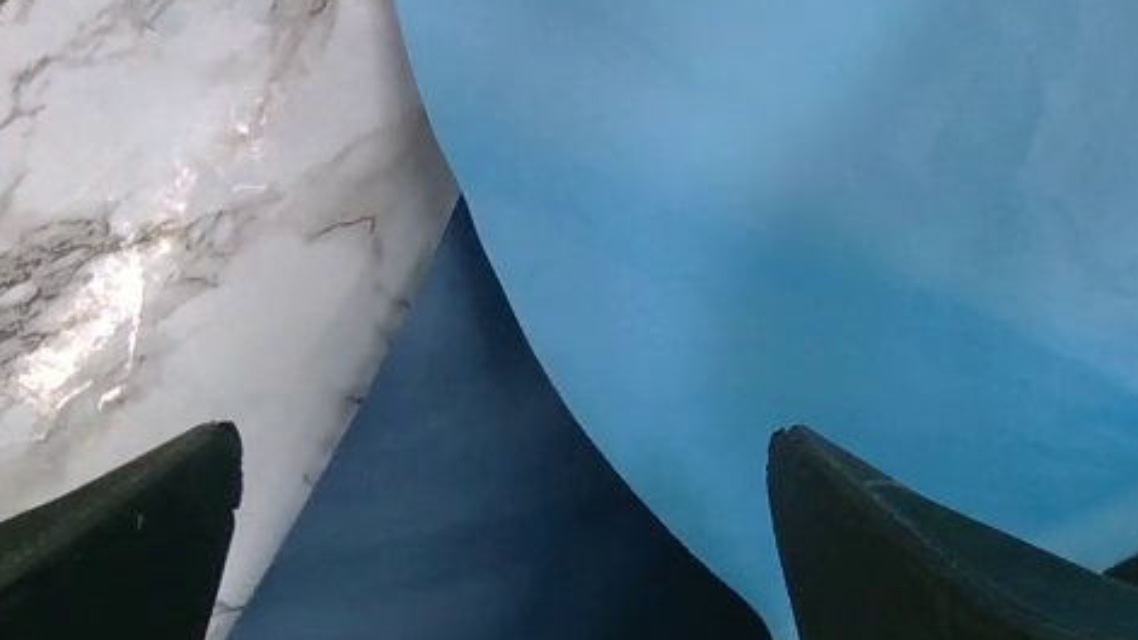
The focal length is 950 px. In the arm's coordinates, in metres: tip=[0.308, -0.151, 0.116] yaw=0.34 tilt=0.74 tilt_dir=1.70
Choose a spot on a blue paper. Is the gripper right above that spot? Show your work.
Blue paper: pixel (858, 68)
Going straight down, the gripper lands at: (441, 339)
Error right in the image ≈ 0.106 m
Error up in the image ≈ 0.070 m
Image right, in the arm's axes = (cos(yaw), sin(yaw)) = (cos(0.34), sin(0.34)) = (0.943, 0.333)
Image up, in the arm's axes = (-sin(yaw), cos(yaw)) = (-0.333, 0.943)
Move = error right × image right + error up × image up = 0.106 × (0.943, 0.333) + 0.070 × (-0.333, 0.943) = (0.077, 0.101) m
Goal = tip + move = (0.308, -0.151) + (0.077, 0.101) = (0.385, -0.050) m
Distance to move = √(0.077² + 0.101²) = 0.127 m
Lined up (within 0.02 m)? 0.127 ≥ 0.02, so no
